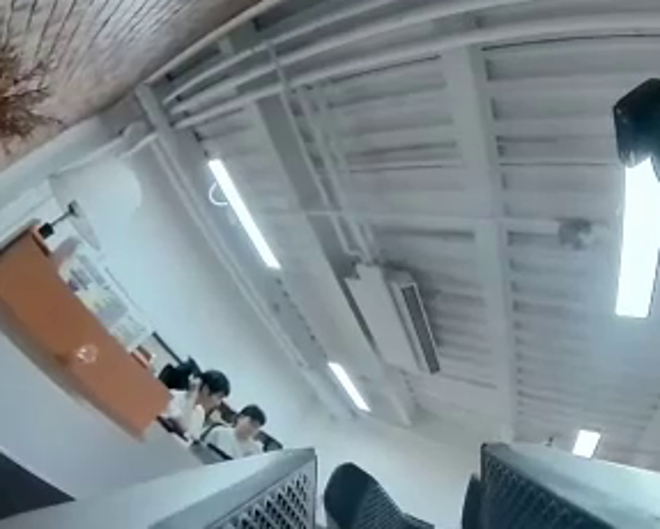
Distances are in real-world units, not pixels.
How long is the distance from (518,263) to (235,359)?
12.946 feet

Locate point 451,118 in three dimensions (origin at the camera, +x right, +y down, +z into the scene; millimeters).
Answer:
(758, -947, 2026)

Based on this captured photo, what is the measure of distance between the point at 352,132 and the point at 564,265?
1.887m

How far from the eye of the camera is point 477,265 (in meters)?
2.667

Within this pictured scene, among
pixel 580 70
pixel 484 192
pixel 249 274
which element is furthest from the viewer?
pixel 249 274

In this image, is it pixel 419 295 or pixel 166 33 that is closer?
pixel 166 33

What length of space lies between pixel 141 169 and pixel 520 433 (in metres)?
5.755

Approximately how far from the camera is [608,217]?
176.8 centimetres

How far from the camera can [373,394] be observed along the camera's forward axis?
188.49 inches

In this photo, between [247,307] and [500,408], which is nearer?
[500,408]

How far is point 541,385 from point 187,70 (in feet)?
15.679

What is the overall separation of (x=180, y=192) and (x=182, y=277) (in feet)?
3.658

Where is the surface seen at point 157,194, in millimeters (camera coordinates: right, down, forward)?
(-2064, -823, 3997)

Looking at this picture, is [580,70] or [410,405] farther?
[410,405]

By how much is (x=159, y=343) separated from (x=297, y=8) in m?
3.904

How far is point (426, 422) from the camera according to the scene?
4.622 m

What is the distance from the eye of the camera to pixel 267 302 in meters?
4.367

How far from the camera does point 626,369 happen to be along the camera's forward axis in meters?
2.324

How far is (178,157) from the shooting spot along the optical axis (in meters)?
3.437

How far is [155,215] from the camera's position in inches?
158.10

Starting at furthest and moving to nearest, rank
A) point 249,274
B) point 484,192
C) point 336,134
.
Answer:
point 249,274
point 336,134
point 484,192

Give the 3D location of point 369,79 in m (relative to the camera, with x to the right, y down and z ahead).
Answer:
(0.235, -1.260, 2.181)

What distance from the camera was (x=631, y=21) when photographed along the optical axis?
88.9cm
